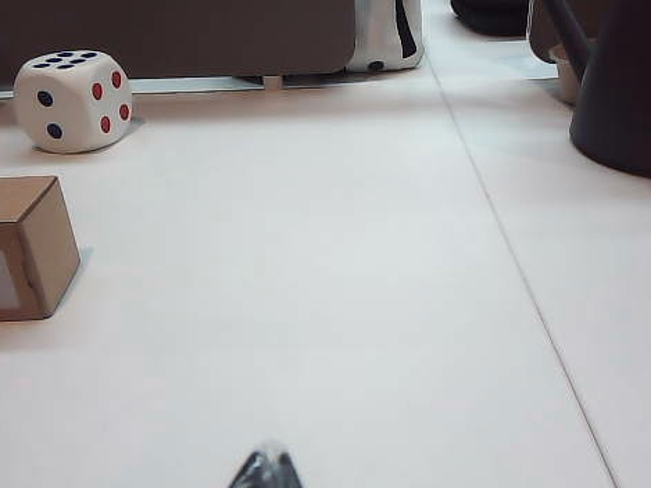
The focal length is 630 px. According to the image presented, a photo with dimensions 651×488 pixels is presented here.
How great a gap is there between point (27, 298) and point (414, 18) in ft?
1.890

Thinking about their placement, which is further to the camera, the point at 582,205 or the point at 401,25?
the point at 401,25

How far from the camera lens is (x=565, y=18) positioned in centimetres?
58.4

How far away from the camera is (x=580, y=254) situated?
0.421 metres

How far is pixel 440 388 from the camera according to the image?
0.323m

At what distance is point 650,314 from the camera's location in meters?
0.365

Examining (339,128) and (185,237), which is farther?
(339,128)

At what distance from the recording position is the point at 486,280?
400 mm

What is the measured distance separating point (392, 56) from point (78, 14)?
368 mm

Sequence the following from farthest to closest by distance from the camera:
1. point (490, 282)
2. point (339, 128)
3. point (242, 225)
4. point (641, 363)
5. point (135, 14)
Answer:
point (135, 14)
point (339, 128)
point (242, 225)
point (490, 282)
point (641, 363)

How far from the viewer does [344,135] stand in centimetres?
62.0

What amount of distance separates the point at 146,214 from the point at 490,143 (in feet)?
1.041

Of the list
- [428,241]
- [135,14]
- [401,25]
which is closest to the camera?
[428,241]

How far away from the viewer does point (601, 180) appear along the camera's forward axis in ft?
1.680

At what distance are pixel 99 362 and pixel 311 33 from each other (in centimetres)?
48.2

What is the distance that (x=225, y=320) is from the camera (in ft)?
1.239

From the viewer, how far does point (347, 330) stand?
0.365m

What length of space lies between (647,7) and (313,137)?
1.005 ft

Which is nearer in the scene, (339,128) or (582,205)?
(582,205)

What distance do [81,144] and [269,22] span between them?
252mm

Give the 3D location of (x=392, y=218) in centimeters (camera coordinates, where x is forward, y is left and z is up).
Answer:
(47.5, -5.0, 1.9)

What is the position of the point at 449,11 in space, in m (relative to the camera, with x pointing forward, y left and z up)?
(1.100, -0.219, 0.412)

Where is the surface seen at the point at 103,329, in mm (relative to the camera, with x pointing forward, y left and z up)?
(376, 131, -50)
